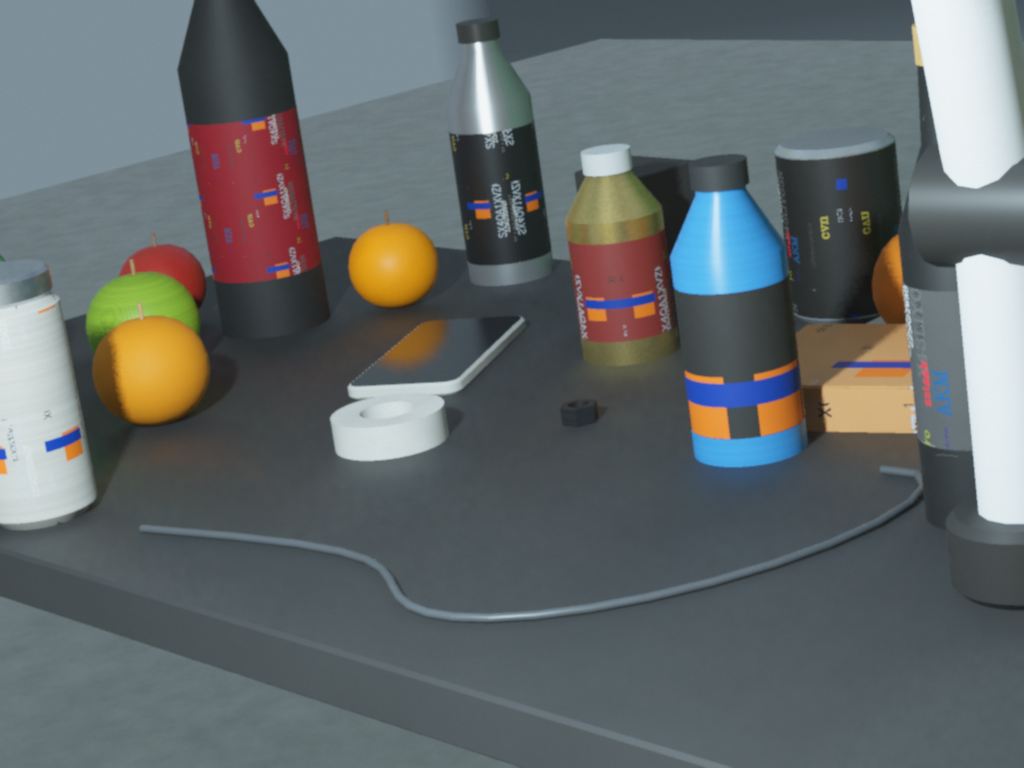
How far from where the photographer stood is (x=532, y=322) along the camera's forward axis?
1.63m

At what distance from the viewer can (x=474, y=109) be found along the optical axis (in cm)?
171.1

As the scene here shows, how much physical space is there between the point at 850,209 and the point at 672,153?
415.6 centimetres

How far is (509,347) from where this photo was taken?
5.162 feet

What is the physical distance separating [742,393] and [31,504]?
0.39 m

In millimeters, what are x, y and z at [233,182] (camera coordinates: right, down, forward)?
(-188, -136, 1661)

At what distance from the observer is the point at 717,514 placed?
1.21 metres

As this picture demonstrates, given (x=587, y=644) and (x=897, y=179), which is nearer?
(x=587, y=644)

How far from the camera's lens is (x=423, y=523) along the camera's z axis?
4.114ft

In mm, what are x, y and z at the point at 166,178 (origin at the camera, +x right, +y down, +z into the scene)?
(-876, -521, 6244)

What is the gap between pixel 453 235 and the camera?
5076 mm

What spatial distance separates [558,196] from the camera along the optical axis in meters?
5.32

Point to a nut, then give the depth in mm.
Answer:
(579, 412), 1380 mm

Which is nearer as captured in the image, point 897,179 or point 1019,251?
point 1019,251

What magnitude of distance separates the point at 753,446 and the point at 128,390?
16.20 inches

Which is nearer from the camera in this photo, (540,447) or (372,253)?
(540,447)

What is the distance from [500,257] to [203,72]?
249 mm

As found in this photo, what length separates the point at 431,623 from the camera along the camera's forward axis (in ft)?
3.66
